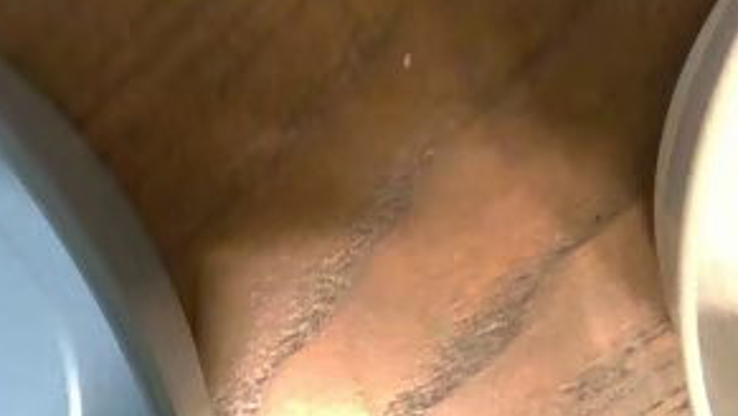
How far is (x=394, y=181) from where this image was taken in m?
0.133

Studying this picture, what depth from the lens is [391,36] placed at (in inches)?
5.08

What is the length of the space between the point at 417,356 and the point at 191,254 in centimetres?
4.1

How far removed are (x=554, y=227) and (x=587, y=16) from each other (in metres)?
0.031

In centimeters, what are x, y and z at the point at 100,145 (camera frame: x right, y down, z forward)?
(-4.4, -1.0, 13.1)

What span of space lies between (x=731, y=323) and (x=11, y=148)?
0.112 m

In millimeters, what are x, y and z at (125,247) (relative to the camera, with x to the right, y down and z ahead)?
(-39, 6, 129)

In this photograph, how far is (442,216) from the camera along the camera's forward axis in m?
0.134

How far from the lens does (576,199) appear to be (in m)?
0.133

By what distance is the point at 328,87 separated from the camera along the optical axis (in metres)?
0.130

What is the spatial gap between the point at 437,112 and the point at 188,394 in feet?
0.197

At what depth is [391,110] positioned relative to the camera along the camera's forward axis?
5.15 inches

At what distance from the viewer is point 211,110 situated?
0.130m

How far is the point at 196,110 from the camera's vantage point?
0.130m

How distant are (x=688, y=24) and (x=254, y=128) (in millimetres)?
63

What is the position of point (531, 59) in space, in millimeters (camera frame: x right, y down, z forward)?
(23, -21, 130)

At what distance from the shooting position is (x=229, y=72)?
0.129m
